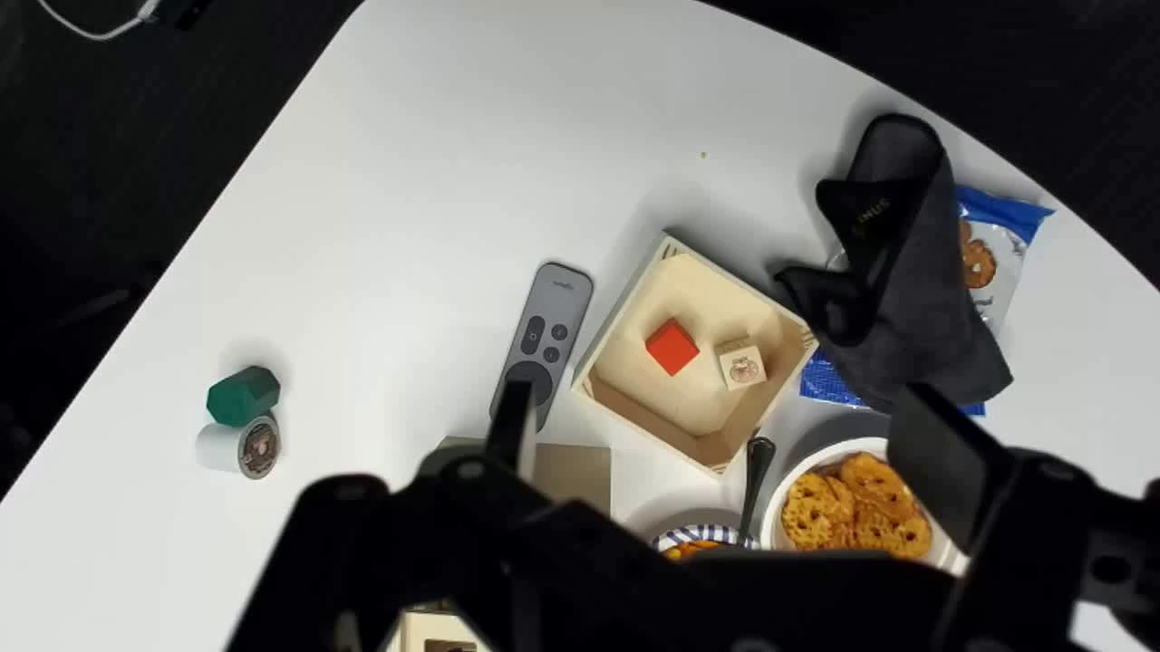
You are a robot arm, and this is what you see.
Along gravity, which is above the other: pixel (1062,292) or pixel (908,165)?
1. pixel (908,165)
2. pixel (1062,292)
1. pixel (908,165)
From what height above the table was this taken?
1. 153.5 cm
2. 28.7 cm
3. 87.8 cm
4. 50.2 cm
4. 50.2 cm
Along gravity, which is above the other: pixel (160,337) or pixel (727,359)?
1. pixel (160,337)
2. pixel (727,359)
2. pixel (727,359)
